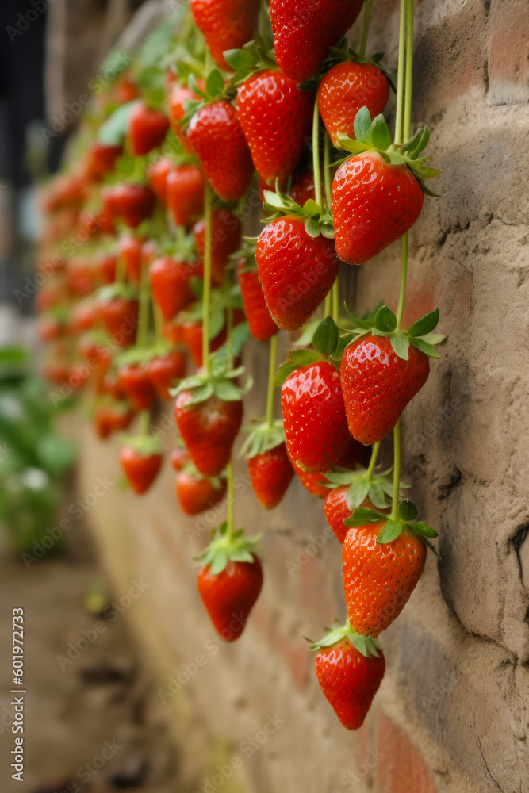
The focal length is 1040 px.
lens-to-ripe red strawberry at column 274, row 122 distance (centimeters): 37.9
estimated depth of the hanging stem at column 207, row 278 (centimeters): 46.1
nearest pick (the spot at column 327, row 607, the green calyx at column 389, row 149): green calyx at column 389, row 149
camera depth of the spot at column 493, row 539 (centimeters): 35.7
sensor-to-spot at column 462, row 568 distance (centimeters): 37.2
